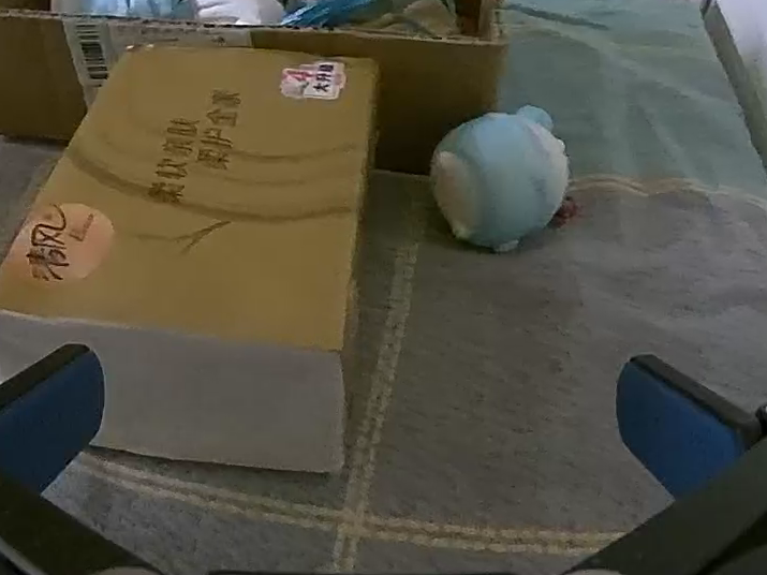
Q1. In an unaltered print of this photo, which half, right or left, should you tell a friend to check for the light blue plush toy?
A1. right

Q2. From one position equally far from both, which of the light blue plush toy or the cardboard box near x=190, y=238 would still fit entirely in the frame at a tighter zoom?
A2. the light blue plush toy

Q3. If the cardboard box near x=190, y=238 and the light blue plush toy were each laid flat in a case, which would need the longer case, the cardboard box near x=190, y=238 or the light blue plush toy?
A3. the cardboard box

